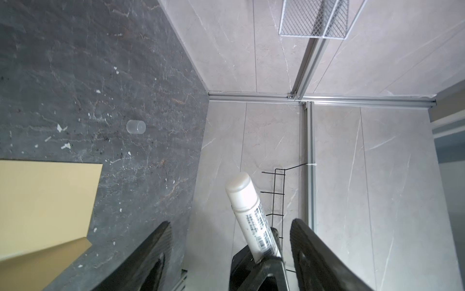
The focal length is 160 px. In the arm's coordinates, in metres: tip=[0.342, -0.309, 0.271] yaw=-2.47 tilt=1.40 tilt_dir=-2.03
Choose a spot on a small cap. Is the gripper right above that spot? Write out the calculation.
Small cap: at (136, 126)
Spot straight below the gripper: left of the picture
Gap right in the picture ~ 0.193 m
Gap up in the picture ~ 0.063 m
Picture right, in the arm's axes = (cos(yaw), sin(yaw)) = (cos(-2.47), sin(-2.47)) = (-0.783, -0.622)
Picture up, in the arm's axes = (-sin(yaw), cos(yaw)) = (0.622, -0.783)
Move = gap right * picture right + gap up * picture up = 0.193 * (-0.783, -0.622) + 0.063 * (0.622, -0.783) = (-0.112, -0.169) m
Goal = tip + move = (0.342, -0.309) + (-0.112, -0.169) = (0.230, -0.478) m
Distance to move = sqrt((-0.112)**2 + (-0.169)**2) = 0.203 m
Lined up (within 0.02 m)? 0.203 >= 0.02, so no
